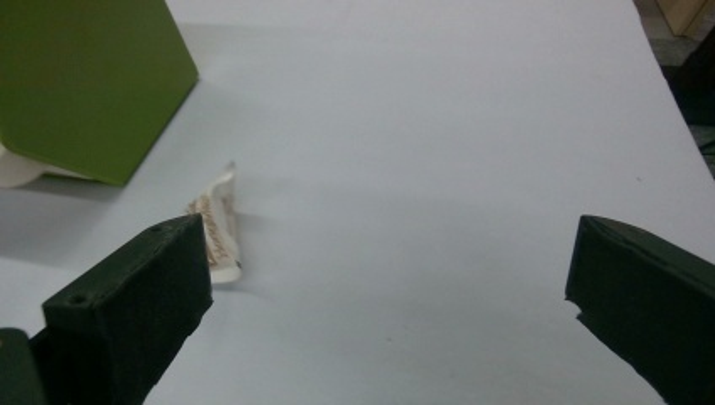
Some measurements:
Relative to the camera, the sachet at (216, 226) sits at a depth of 193 mm.
From where the picture was taken, the spot at (78, 368) is about 58 mm away.
The distance from the camera to the spot at (253, 235) comes out to 214 mm.
Comparing the spot at (498, 358) with the spot at (41, 247), the nearer to the camera is the spot at (498, 358).
